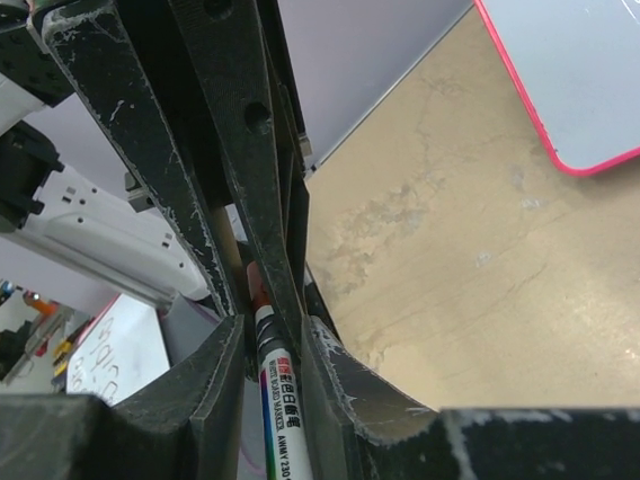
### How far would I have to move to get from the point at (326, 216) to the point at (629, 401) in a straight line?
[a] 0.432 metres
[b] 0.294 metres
[a] 0.432 metres

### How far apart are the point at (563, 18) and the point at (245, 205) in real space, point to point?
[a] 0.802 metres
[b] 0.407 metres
[b] 0.407 metres

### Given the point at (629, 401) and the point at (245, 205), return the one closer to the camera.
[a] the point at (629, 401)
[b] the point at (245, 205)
[b] the point at (245, 205)

